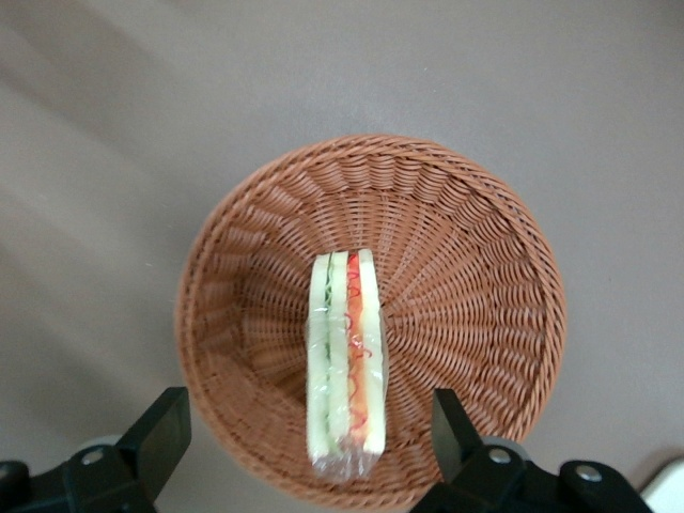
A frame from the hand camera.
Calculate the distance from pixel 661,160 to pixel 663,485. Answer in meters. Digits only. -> 0.296
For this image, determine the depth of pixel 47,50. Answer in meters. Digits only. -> 0.332
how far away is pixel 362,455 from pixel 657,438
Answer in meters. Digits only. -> 0.311
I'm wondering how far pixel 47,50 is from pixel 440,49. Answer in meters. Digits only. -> 0.316
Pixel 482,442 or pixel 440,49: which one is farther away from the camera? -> pixel 440,49
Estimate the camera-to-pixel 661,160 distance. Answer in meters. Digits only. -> 0.347
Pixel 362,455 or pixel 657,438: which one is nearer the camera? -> pixel 362,455
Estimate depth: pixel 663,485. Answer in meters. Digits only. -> 0.384
